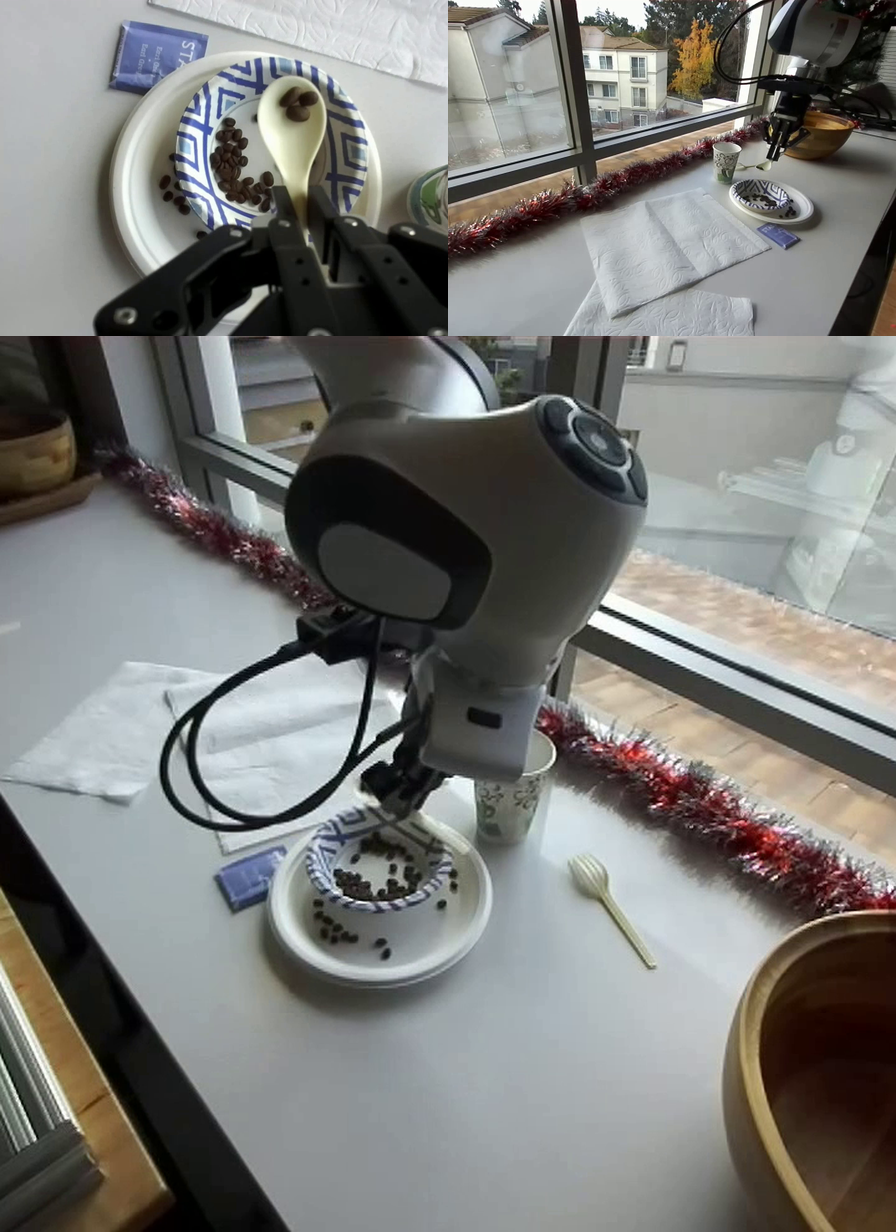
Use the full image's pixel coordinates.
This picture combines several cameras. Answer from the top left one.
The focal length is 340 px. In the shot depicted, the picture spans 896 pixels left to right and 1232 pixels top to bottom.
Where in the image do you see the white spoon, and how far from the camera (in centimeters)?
(290, 145), 16.8 centimeters

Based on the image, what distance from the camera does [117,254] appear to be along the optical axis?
30.3 cm

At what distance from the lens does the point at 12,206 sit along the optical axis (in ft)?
1.02

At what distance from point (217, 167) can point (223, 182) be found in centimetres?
1.3

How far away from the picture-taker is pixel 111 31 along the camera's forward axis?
0.31 meters

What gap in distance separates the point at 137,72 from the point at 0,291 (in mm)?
226

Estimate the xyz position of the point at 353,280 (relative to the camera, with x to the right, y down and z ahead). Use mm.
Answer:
(41, 36, 106)

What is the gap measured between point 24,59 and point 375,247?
1.077ft

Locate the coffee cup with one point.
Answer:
(445,201)

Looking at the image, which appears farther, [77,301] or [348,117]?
[77,301]

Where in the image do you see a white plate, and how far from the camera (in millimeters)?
[131, 182], 291 millimeters

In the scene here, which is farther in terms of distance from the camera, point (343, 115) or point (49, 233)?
point (49, 233)

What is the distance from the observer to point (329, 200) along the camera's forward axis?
15.0cm

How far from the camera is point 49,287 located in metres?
0.31

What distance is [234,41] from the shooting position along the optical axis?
29.9 cm

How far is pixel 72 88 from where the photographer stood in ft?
1.01

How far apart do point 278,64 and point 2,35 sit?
9.75 inches

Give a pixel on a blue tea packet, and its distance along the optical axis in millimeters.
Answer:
[158,56], 300 millimeters

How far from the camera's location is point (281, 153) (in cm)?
16.8

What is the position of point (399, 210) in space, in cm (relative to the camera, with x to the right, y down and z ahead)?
(14.9, 3.6, 28.5)

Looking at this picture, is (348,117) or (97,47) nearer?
(348,117)

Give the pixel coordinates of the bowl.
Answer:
(353, 152)
